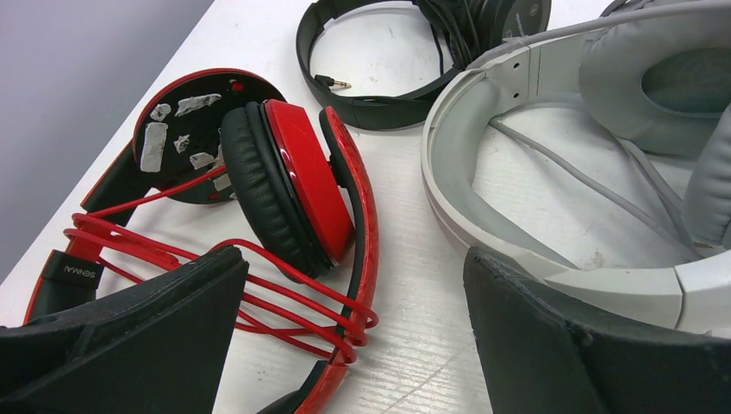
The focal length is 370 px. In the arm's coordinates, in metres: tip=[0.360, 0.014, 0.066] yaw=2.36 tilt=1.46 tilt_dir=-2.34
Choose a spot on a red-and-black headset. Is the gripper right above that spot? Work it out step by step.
Red-and-black headset: at (224, 146)
Where the gripper would land: (353, 264)
Gap right in the image ≈ -0.054 m
Gap up in the image ≈ 0.044 m
Image right, in the arm's axes = (cos(yaw), sin(yaw)) = (cos(2.36), sin(2.36)) = (-0.710, 0.704)
Image up, in the arm's axes = (-sin(yaw), cos(yaw)) = (-0.704, -0.710)
Move = gap right × image right + gap up × image up = -0.054 × (-0.710, 0.704) + 0.044 × (-0.704, -0.710) = (0.007, -0.069) m
New position = tip + move = (0.360, 0.014) + (0.007, -0.069) = (0.367, -0.055) m
Distance to move = √(0.007² + (-0.069)²) = 0.069 m
Lined up (within 0.02 m)? 0.069 ≥ 0.02, so no
